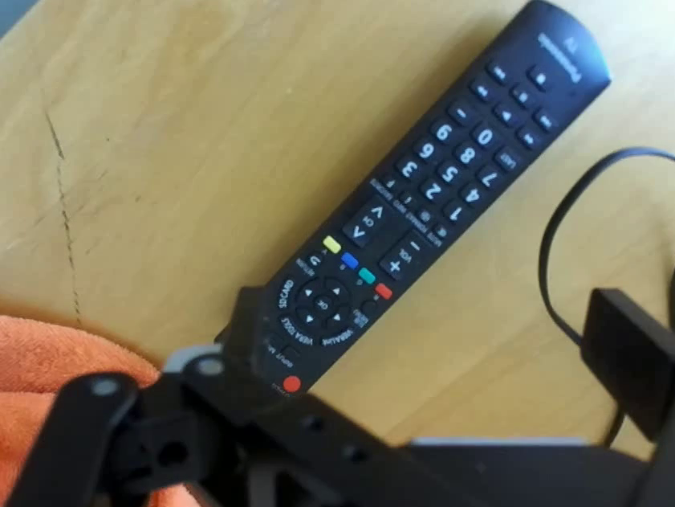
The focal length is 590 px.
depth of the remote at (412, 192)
26.0 centimetres

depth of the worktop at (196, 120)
27.0 centimetres

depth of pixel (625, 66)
27.8 centimetres

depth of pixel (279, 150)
27.6 centimetres

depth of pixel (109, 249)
28.3 centimetres

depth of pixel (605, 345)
15.2 centimetres

